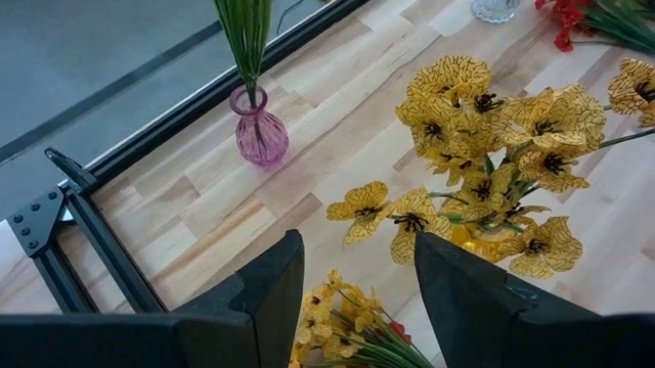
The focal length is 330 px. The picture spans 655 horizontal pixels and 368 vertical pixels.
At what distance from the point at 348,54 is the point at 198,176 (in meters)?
0.275

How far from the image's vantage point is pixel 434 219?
0.136m

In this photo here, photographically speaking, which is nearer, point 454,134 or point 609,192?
point 454,134

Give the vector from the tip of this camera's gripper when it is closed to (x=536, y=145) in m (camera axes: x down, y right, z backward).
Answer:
(-0.033, 0.059, -0.001)

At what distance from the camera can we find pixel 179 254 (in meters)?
0.375

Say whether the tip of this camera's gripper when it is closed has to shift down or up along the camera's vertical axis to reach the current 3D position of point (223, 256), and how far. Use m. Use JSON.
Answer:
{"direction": "down", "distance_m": 0.059}

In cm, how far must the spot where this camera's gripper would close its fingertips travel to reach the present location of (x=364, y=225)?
3.2

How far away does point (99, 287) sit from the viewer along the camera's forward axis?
0.355 metres

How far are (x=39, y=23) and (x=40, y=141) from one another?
75.8 cm

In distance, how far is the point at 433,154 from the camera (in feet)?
0.474

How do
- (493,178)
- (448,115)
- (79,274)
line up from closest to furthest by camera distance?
(448,115) < (493,178) < (79,274)

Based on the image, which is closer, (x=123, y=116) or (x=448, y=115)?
(x=448, y=115)

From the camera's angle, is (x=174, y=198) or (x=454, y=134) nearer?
(x=454, y=134)

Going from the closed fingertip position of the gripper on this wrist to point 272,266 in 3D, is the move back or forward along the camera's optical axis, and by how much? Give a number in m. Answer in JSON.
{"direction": "back", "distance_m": 0.032}

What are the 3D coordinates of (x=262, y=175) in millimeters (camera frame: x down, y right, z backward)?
(-15, -85, -413)

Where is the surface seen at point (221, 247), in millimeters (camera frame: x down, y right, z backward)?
(69, -124, -377)

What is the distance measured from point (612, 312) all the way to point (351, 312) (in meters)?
0.276

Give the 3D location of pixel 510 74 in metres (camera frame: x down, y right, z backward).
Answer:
(-0.162, 0.257, -0.471)

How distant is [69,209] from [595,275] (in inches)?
23.36

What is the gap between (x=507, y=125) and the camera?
0.412 ft

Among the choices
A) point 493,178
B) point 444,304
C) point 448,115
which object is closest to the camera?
point 444,304

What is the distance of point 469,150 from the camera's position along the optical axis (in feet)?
0.459

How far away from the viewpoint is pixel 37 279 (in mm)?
350

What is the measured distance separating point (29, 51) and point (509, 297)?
90.52 inches

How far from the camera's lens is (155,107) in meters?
1.486

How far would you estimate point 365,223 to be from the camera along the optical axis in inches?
5.56
